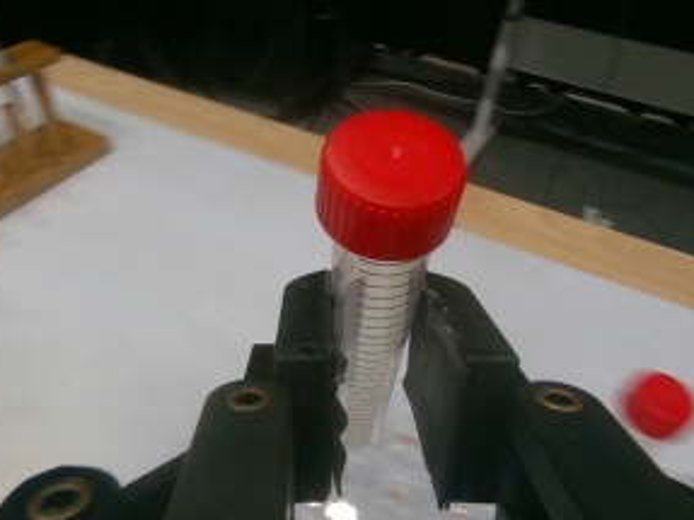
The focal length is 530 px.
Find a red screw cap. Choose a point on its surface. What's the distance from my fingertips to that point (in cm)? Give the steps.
Where the fingertips would meet: pixel (362, 320), depth ~ 11.2 cm
Red screw cap: pixel (658, 400), depth ~ 16.7 cm
Ahead = object depth - fingertip depth = 16.7 - 11.2 = 5.5 cm
Right of the fingertips ~ 9.9 cm
Down from the fingertips ~ 2.9 cm
Straight-line distance = sqrt(ahead**2 + right**2 + down**2) = sqrt(5.5**2 + 9.9**2 + 2.9**2) = 11.7 cm
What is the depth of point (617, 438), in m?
0.063
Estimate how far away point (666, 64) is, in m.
1.385
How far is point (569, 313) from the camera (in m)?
0.365
